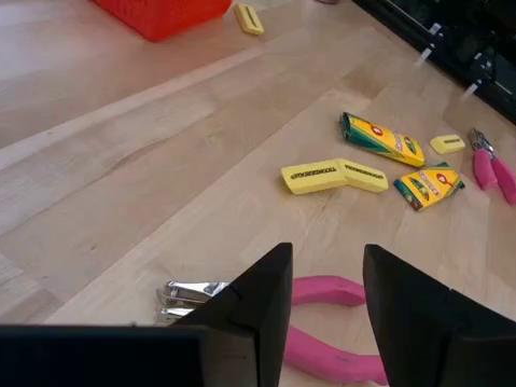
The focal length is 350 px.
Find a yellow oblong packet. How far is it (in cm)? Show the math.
Location: (426, 187)
Endpoints: (421, 169), (437, 201)
Apparent size = √((437 − 421)² + (201 − 169)²) = 36 px
Real size ≈ 3.8 cm
Depth = focal length × real size / apparent size = 350 × 3.8 / 36 = 36.9 cm
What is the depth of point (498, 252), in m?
0.36
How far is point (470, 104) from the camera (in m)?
0.62
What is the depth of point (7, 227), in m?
0.17
